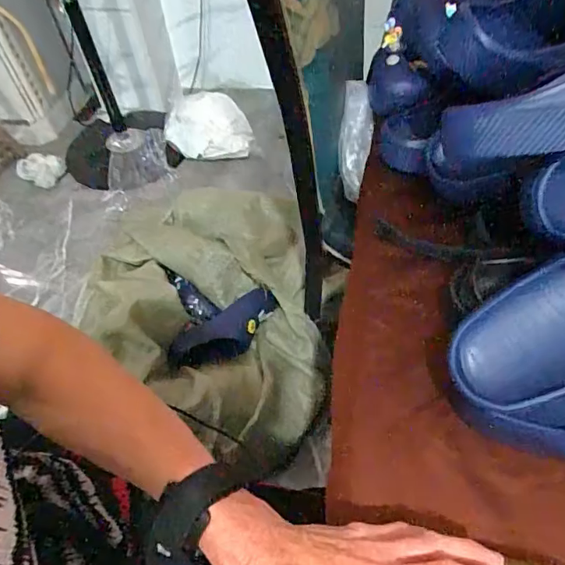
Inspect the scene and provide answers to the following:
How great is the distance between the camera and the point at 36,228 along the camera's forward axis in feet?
4.935

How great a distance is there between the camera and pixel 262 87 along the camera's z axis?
184.1cm

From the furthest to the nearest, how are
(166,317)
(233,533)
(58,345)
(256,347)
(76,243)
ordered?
(76,243) → (256,347) → (166,317) → (58,345) → (233,533)

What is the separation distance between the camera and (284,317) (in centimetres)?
103.8

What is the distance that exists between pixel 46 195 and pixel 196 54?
859 mm

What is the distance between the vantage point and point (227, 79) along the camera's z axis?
1.947 meters

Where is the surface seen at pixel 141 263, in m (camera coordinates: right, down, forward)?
(-0.335, -0.043, 1.118)

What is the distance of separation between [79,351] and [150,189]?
1.291 metres

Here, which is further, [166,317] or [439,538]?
[166,317]

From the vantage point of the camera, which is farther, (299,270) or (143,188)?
(143,188)

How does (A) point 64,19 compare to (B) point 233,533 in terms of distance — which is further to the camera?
(A) point 64,19

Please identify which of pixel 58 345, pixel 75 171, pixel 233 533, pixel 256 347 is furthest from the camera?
pixel 75 171

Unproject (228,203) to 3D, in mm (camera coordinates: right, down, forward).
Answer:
(-140, -204, 1223)

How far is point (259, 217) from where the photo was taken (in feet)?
3.978

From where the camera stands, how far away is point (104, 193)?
5.124 ft

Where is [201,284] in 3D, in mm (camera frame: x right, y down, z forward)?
(-194, 5, 1121)

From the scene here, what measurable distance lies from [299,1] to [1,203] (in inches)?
55.55

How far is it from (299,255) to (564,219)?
28.25 inches

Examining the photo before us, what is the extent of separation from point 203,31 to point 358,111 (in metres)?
1.353

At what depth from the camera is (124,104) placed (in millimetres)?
1796

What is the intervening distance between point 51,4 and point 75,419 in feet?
5.157

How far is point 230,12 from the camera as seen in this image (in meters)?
1.662

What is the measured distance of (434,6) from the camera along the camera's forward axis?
66.4cm
